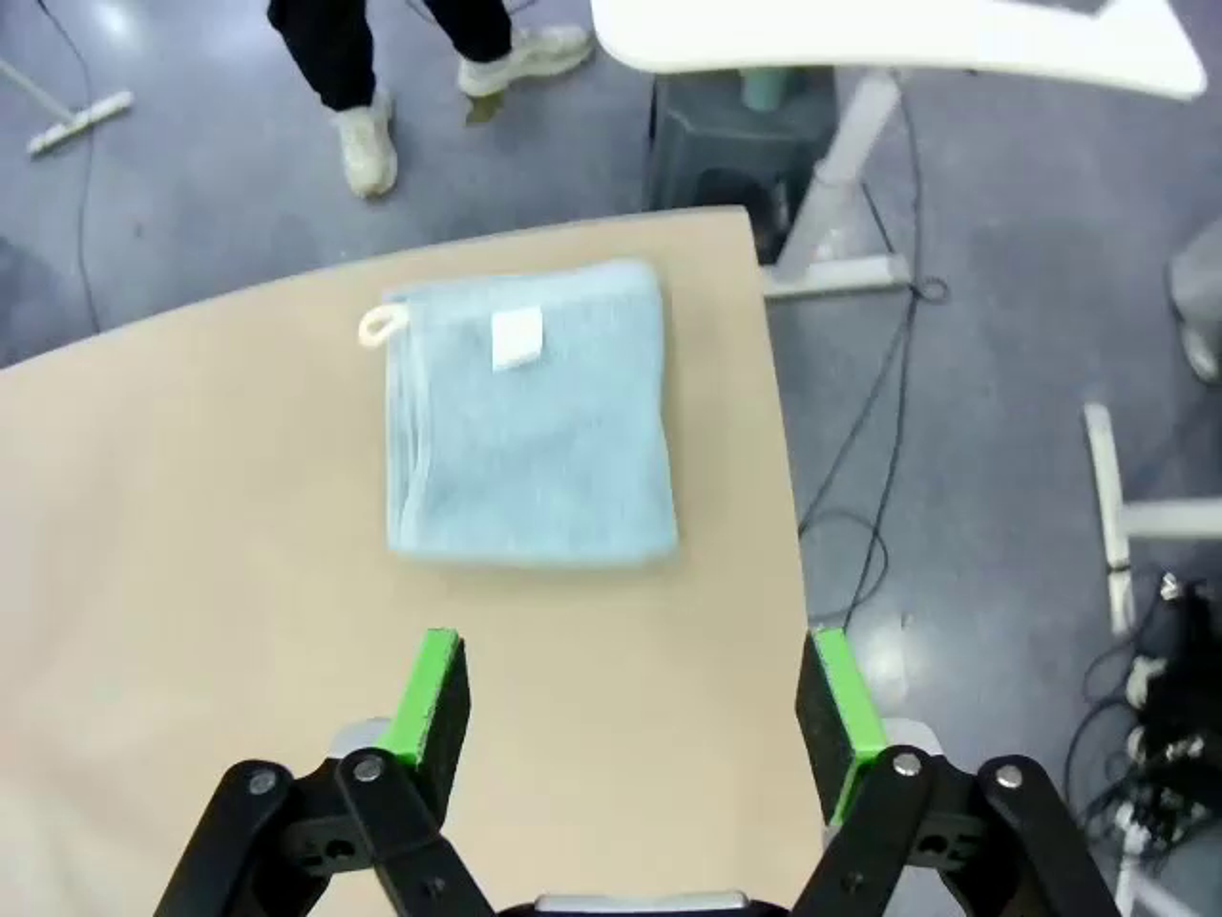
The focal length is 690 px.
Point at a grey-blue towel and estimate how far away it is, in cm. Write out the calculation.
Pixel: (531, 411)
Edges: (515, 275), (535, 565)
Apparent size = √((535 - 515)² + (565 - 275)²) = 291 px
Physical size ≈ 17.7 cm
Depth = focal length · physical size / apparent size = 690 · 17.7 / 291 = 42.0 cm
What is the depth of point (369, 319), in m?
0.416
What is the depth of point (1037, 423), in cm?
126.0
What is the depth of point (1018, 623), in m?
1.233
